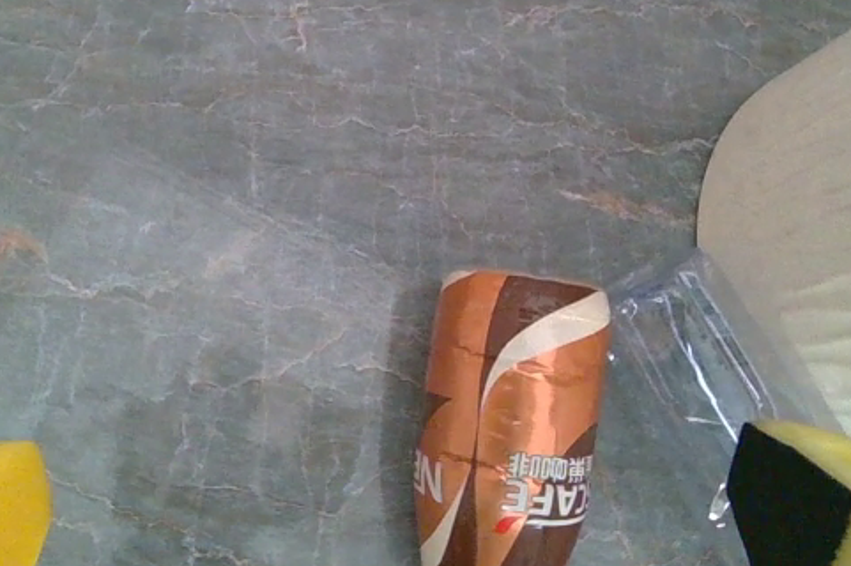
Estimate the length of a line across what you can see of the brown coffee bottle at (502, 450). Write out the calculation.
True span: about 5.6 cm
Edge pixels: (418, 439), (592, 462)
Span in pixels = sqrt((592 - 418)^2 + (462 - 439)^2) = 176 px
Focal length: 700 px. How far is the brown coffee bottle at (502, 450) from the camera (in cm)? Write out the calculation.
Depth = focal length * true span / span in pixels = 700 * 5.6 / 176 = 22.3 cm
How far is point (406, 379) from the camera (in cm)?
26.7
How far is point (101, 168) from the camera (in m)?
0.262
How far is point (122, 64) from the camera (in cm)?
27.4
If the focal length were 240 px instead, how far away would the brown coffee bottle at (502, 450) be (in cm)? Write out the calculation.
Depth = focal length * true span / span in pixels = 240 * 5.6 / 176 = 7.6 cm
